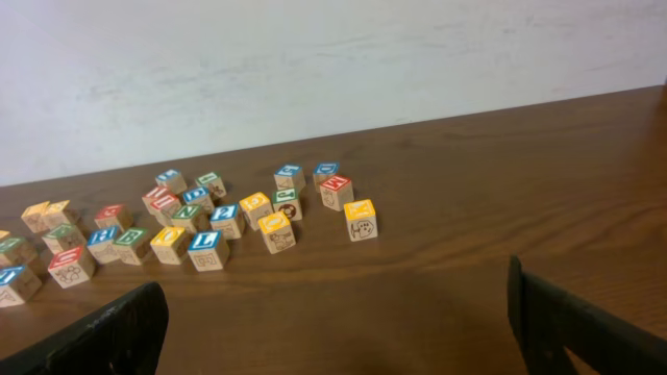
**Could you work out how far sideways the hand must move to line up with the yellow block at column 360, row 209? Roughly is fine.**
1 in to the right

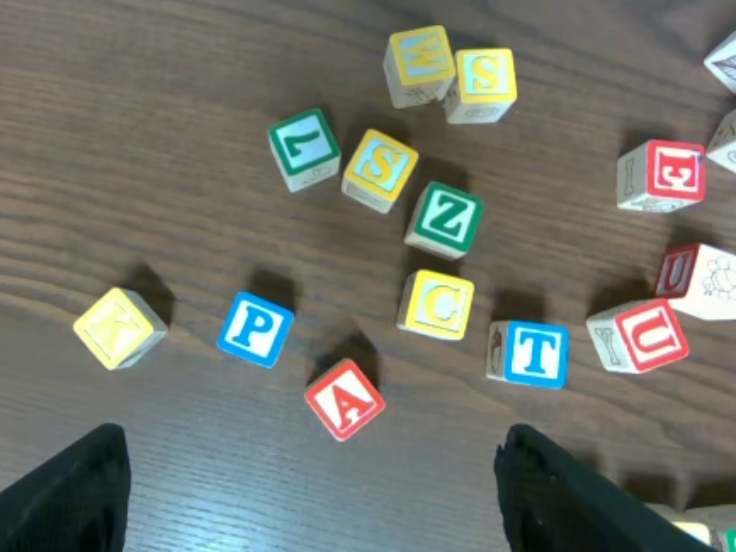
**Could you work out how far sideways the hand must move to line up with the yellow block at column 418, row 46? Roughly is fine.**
2 in to the right

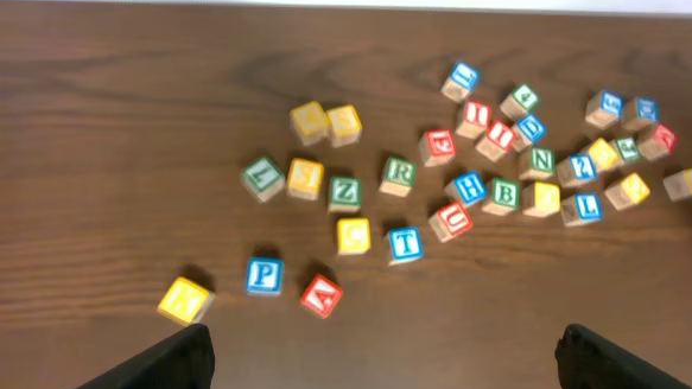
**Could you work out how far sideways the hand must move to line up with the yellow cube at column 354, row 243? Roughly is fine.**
1 in to the left

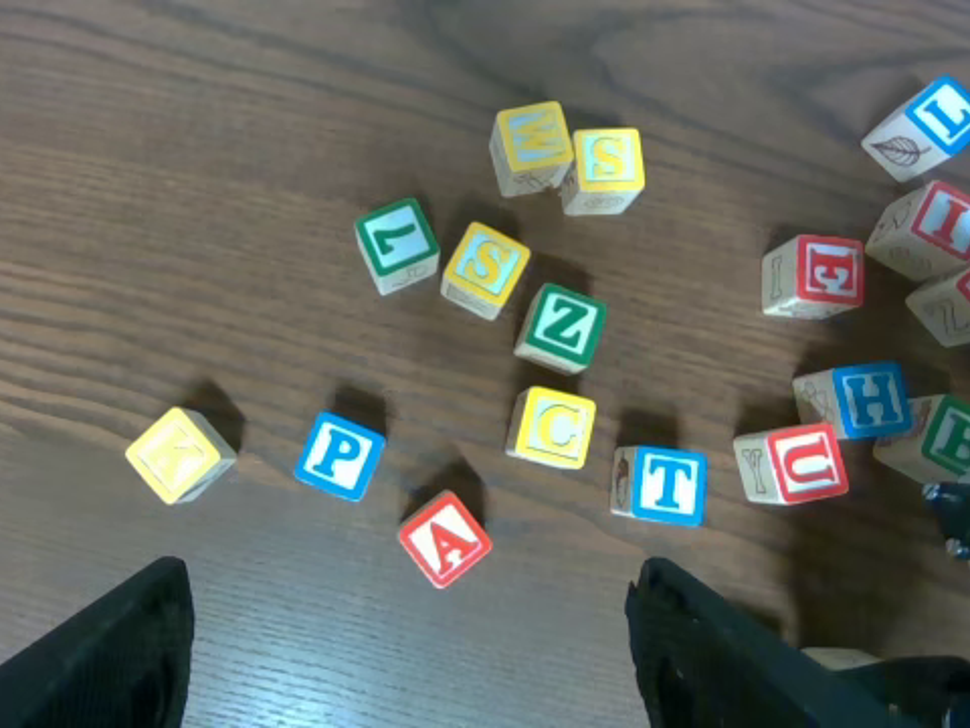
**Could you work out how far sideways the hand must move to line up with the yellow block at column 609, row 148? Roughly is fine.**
4 in to the right

